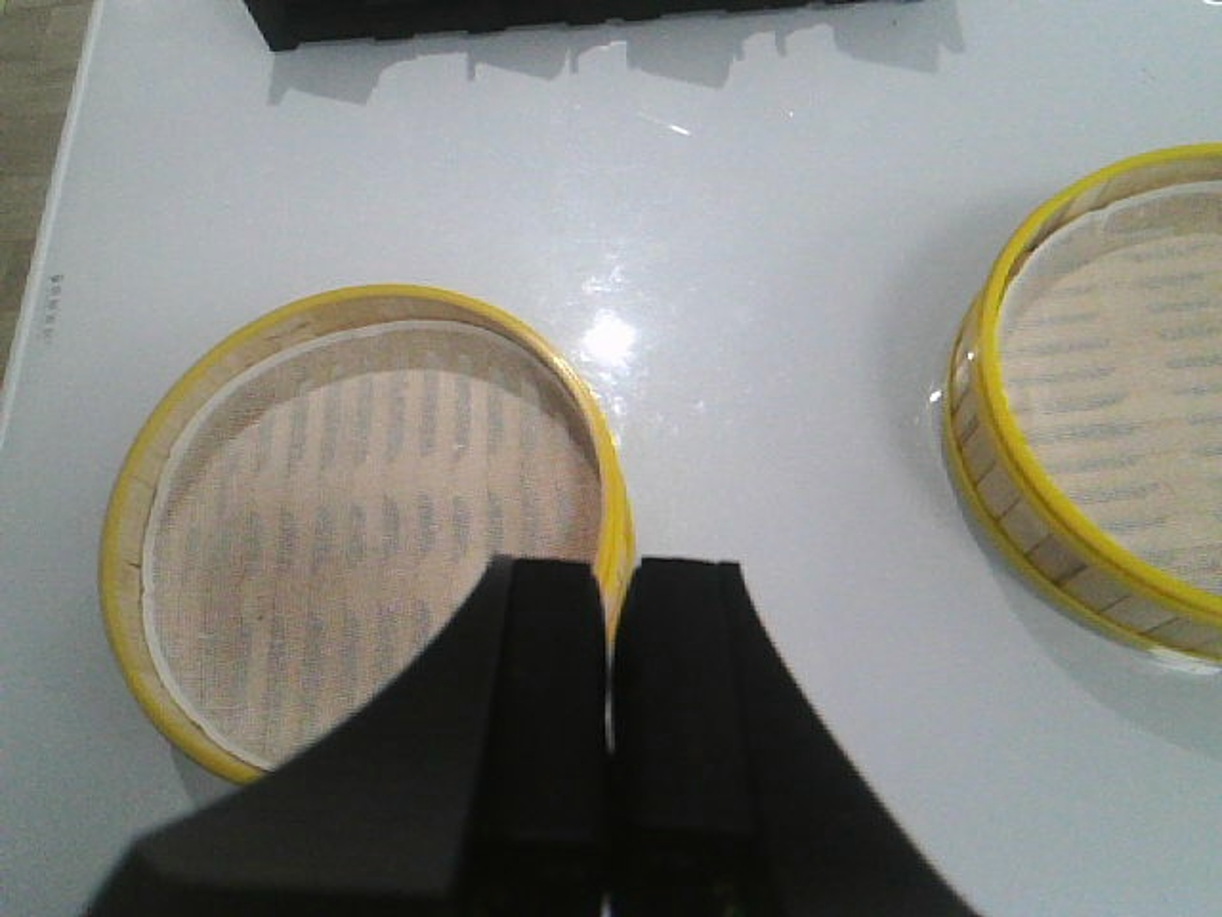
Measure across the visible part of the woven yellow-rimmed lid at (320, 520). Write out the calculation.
Real span: about 22.3 cm
Endpoints: (104, 608), (597, 408)
Span in the image = sqrt((597 - 104)^2 + (608 - 408)^2) = 532 px
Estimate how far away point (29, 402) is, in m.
0.51
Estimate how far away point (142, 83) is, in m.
0.59
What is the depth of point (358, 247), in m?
0.53
